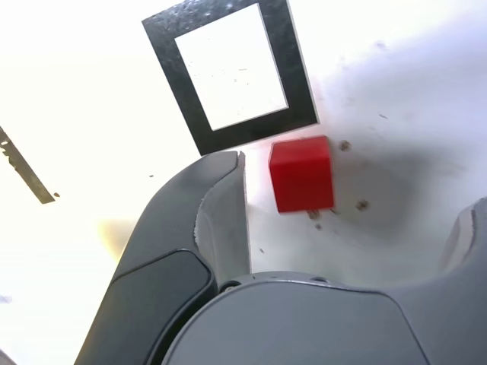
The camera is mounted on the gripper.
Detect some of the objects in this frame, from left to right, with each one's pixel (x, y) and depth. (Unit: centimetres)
black square frame: [162, 28]; 20.4 cm
red cube: [300, 172]; 19.5 cm

